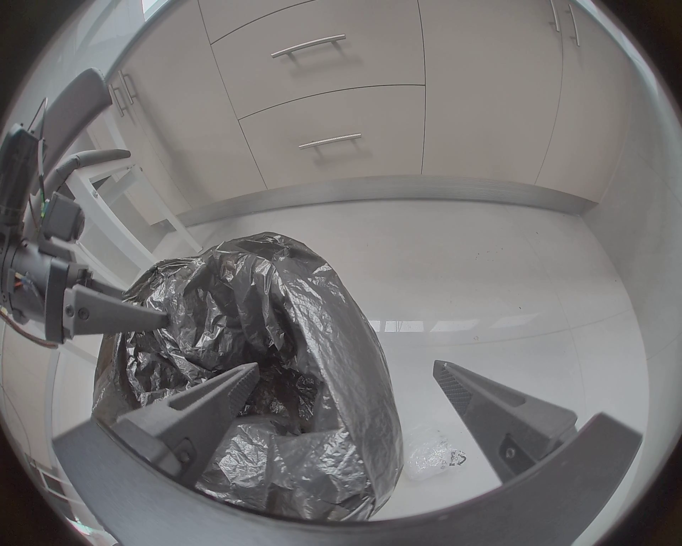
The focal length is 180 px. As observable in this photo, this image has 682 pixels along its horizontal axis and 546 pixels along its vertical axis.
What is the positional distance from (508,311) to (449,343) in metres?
0.155

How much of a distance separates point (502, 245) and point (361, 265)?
1.275ft

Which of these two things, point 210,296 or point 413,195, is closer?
point 210,296

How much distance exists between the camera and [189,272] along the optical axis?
0.125m

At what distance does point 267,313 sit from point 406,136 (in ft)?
1.560

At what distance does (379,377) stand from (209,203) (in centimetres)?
78.2

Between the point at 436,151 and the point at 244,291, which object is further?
the point at 436,151

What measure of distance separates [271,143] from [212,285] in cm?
45.4

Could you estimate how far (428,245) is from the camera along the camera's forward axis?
0.429 m

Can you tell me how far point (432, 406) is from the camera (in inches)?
9.18

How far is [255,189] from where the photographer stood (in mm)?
532

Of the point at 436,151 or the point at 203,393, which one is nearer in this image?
the point at 203,393

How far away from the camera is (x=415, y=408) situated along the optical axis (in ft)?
0.776

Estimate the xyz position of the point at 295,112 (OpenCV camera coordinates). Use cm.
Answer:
(-10.6, -37.6, 34.2)

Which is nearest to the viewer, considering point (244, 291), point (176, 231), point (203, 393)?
point (203, 393)

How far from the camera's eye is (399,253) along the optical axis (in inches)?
16.93

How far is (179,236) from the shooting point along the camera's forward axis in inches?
28.48

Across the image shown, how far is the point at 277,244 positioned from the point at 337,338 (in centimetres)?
7.7

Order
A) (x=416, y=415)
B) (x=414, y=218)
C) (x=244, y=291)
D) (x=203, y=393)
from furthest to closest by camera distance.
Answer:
(x=414, y=218) > (x=416, y=415) > (x=244, y=291) > (x=203, y=393)

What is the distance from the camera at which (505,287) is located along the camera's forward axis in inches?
12.70

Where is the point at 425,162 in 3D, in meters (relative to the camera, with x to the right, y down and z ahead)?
(0.217, -0.283, 0.406)

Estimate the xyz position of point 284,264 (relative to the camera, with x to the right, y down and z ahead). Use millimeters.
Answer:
(-35, -5, 111)

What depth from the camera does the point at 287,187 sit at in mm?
571
